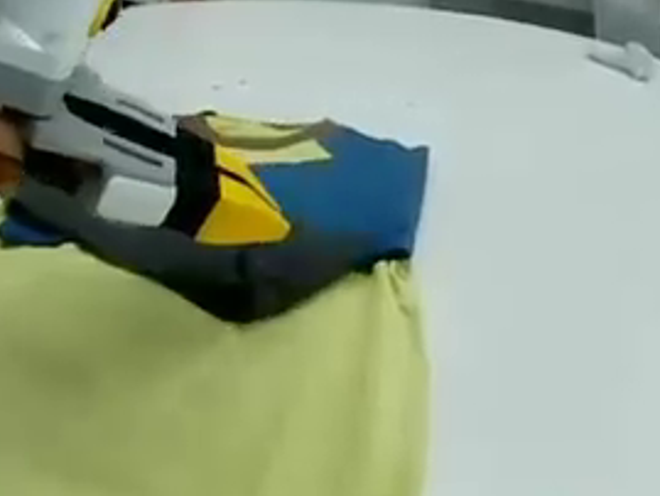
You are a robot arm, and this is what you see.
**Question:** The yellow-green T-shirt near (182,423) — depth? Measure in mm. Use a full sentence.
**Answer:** The yellow-green T-shirt near (182,423) is at a depth of 223 mm.

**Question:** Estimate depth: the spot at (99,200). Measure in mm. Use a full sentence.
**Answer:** Seen from the camera, the spot at (99,200) lies at a depth of 193 mm.

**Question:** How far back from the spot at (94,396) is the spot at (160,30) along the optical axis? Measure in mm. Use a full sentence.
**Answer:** Depth-wise, the spot at (160,30) exceeds the spot at (94,396) by 629 mm.

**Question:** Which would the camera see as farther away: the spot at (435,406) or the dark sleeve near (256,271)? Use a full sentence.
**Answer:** Between the spot at (435,406) and the dark sleeve near (256,271), the more distant from the lens is the dark sleeve near (256,271).

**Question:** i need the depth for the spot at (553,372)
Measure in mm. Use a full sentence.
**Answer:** The spot at (553,372) has a depth from the camera of 259 mm.

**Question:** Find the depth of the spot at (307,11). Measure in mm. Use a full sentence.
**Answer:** In camera coordinates, the spot at (307,11) has a depth of 958 mm.

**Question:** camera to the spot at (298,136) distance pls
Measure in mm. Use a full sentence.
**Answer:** The camera is separated from the spot at (298,136) by 453 mm.

